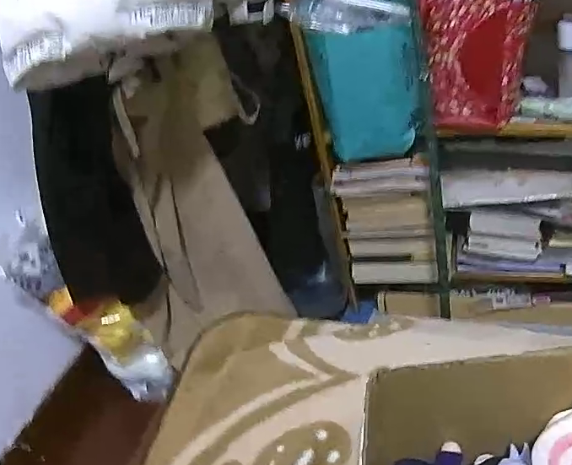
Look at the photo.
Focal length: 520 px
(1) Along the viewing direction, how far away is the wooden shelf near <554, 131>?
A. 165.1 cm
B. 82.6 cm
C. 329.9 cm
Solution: B
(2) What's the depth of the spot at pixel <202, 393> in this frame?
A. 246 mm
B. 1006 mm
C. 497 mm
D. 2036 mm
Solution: C
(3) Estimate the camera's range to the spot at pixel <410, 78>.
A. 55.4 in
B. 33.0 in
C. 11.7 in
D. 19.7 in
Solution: B
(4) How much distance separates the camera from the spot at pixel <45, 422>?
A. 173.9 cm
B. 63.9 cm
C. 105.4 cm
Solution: C
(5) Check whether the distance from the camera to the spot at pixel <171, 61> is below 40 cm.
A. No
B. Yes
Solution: A
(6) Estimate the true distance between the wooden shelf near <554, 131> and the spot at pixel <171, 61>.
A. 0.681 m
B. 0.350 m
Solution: A
